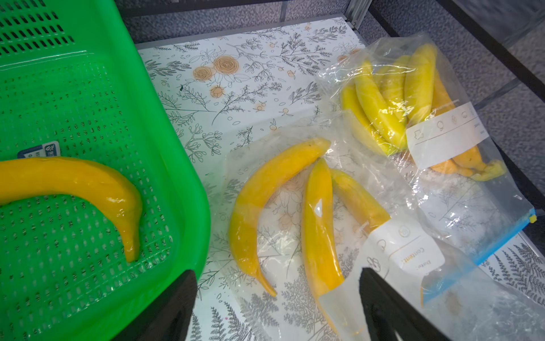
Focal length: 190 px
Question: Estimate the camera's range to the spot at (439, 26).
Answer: 0.350 meters

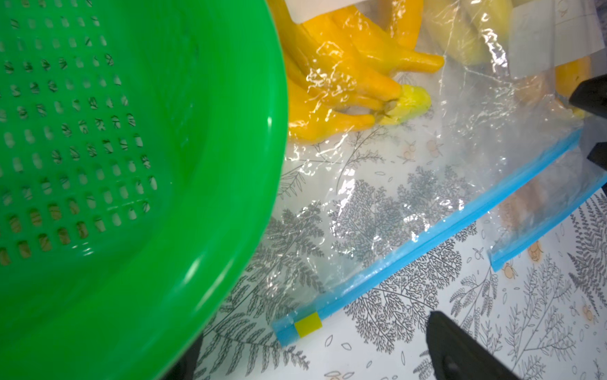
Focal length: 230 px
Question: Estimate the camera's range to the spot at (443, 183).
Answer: 0.193 meters

